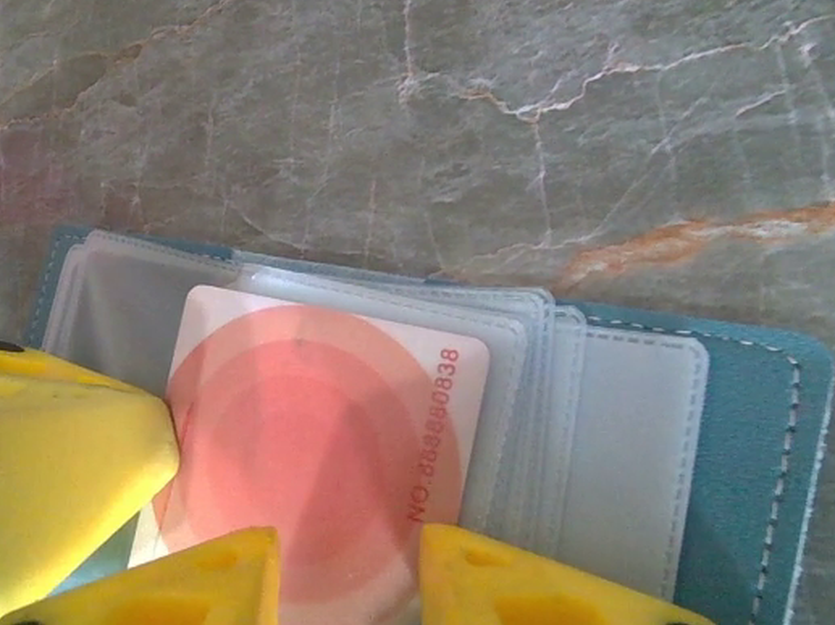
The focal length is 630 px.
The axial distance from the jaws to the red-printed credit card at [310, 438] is 19mm.
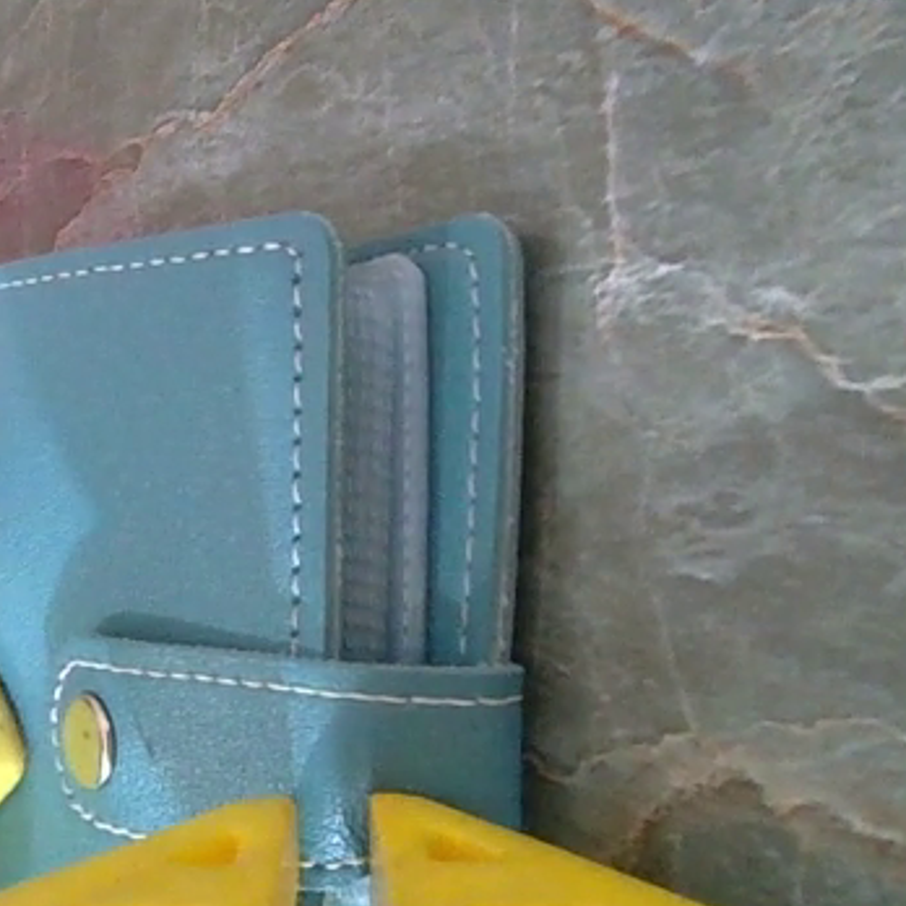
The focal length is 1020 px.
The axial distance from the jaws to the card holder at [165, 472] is 24mm.
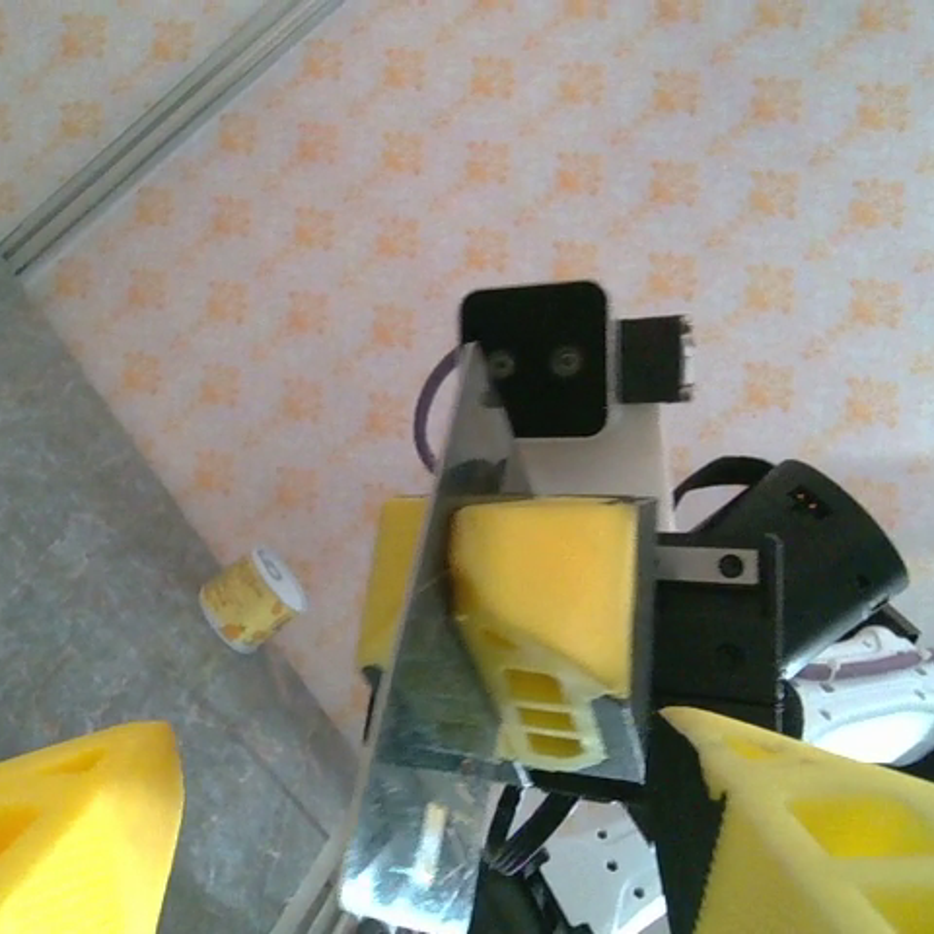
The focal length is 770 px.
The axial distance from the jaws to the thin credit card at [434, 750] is 19mm.
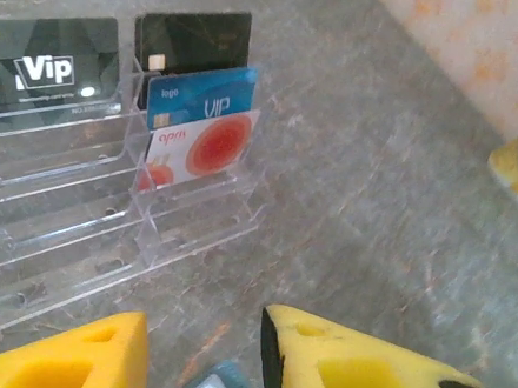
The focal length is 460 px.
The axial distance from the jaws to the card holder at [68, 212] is 181mm.
